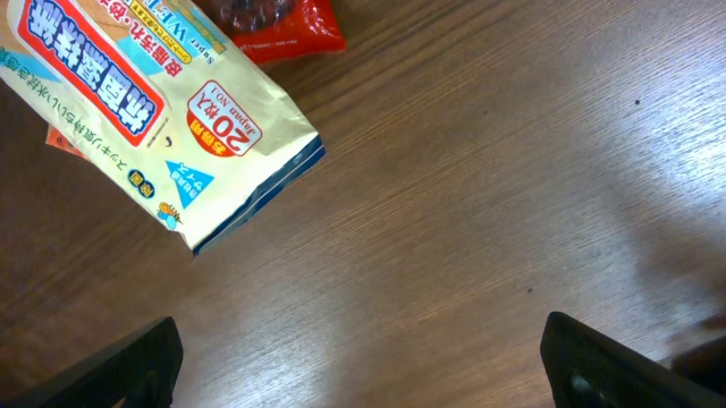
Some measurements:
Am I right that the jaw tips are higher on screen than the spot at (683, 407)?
yes

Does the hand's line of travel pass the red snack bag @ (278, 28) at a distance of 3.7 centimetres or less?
no

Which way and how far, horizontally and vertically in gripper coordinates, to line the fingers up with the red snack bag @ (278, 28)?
4.8 centimetres left; 7.0 centimetres up

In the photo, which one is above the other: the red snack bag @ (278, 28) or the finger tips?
the red snack bag @ (278, 28)

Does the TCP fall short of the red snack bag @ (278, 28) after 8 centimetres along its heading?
yes

